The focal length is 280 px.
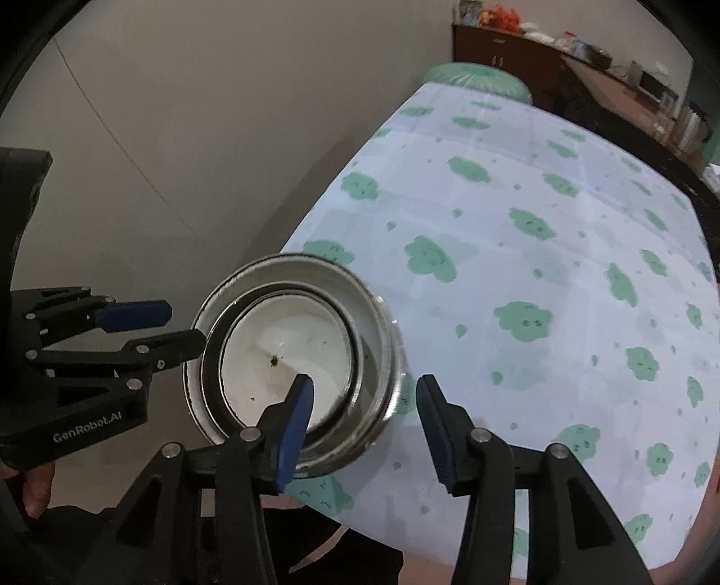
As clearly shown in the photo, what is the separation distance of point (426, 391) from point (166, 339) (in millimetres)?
128

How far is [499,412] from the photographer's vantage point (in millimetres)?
220

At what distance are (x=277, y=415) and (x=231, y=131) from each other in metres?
0.554

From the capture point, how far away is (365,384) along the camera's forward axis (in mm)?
177

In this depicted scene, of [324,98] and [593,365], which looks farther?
[324,98]

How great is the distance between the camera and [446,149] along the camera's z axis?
14.52 inches

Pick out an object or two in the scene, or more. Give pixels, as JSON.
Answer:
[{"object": "dark cabinet", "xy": [517, 54]}]

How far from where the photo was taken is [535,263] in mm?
272

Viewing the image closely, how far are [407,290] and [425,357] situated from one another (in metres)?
0.073

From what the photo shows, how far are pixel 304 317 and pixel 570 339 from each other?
268mm

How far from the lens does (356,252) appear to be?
31.2cm

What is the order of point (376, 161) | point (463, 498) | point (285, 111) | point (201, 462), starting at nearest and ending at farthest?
point (201, 462), point (463, 498), point (376, 161), point (285, 111)

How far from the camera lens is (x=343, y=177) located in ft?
1.217

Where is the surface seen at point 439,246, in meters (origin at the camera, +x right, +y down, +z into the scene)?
(0.087, -0.072, 0.300)

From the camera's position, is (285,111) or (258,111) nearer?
(258,111)

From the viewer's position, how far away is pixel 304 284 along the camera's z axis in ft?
0.669

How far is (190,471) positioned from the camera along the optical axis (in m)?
0.060

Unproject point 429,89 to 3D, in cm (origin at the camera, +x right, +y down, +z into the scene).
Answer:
(15.6, -51.6, 47.9)
